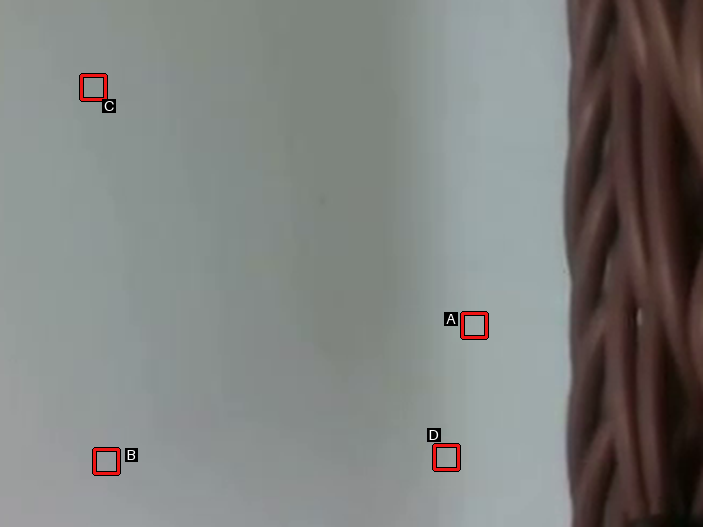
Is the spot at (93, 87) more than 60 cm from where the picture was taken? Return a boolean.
false

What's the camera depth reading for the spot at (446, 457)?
33.3 cm

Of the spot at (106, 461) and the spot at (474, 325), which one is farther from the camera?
the spot at (474, 325)

